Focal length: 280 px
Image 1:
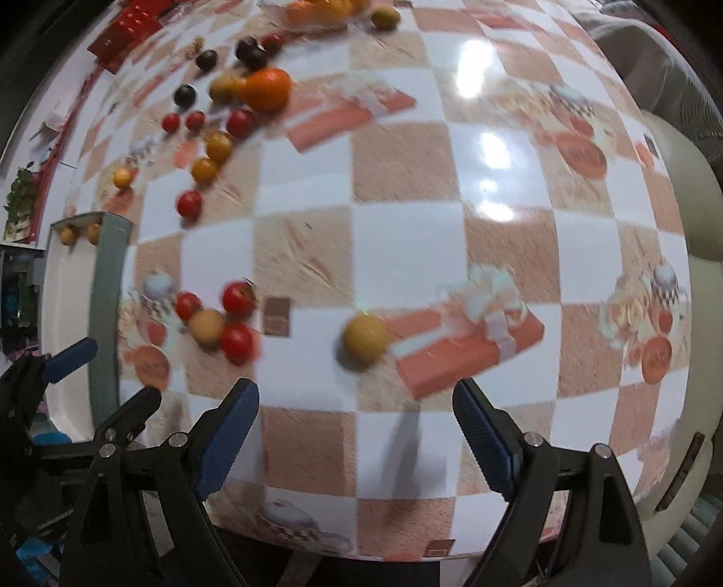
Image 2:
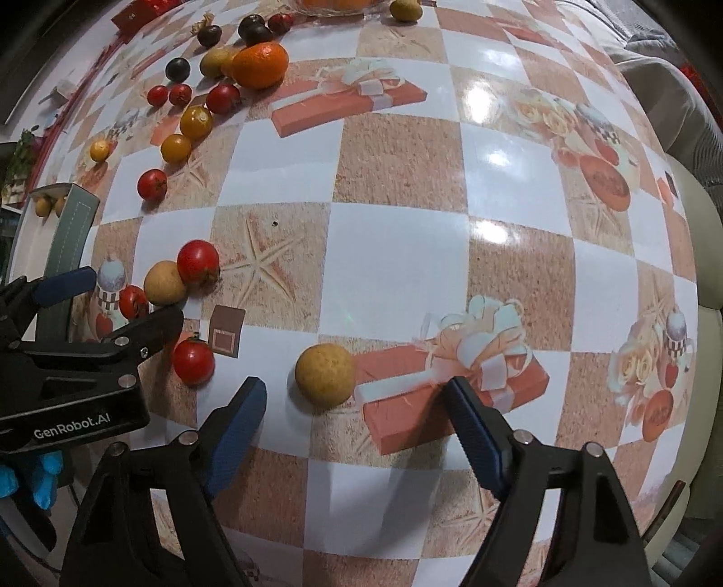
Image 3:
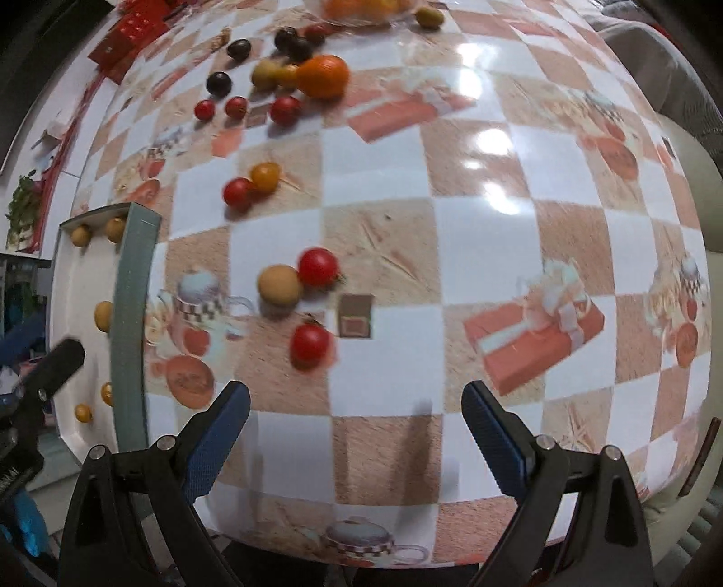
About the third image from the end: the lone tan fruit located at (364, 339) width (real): 2.5 centimetres.
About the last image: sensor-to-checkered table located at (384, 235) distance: 15.5 centimetres.
